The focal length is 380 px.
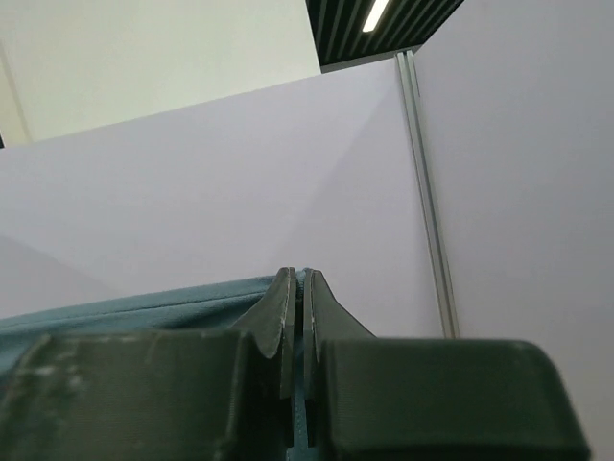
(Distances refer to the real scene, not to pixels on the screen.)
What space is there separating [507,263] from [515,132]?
0.227m

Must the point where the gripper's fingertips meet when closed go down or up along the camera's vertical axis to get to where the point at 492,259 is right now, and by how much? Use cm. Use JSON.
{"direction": "down", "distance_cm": 3.7}

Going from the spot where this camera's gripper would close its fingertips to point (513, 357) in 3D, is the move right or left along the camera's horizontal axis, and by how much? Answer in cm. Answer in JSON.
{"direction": "right", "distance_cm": 2.1}

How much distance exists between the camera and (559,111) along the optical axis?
18.45 inches

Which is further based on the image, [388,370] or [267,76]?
[267,76]

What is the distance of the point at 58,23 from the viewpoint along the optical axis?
90.4 centimetres

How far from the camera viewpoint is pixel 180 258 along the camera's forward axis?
0.891 meters

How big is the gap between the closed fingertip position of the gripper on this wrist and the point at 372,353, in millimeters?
117

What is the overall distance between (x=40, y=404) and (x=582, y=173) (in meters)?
0.561

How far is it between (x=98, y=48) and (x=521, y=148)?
3.180 ft

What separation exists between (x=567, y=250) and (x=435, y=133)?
391 mm

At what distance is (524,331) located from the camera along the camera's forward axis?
637 mm

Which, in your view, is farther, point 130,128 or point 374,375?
point 130,128

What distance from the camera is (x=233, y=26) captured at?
36.32 inches

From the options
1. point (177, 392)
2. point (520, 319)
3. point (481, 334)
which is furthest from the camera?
point (481, 334)

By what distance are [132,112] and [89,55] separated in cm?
16.7

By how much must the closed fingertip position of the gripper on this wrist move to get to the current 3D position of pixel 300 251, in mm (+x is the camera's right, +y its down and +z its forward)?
(-16, 32, 744)

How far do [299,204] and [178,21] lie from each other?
1.784 ft

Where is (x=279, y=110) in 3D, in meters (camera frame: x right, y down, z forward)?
(-0.064, -0.265, 0.836)

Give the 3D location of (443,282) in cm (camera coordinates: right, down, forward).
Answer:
(32.3, 12.6, 89.6)

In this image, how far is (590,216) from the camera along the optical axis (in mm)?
456

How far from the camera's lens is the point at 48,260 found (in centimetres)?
88.7

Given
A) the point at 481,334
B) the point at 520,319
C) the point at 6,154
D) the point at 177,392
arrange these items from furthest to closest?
the point at 6,154 > the point at 481,334 > the point at 520,319 > the point at 177,392

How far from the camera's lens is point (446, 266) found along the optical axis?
88.4 cm

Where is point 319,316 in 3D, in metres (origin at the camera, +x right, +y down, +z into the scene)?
(0.003, 0.021, 0.091)

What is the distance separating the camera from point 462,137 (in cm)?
70.2

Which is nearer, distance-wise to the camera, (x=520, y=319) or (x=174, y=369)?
(x=174, y=369)
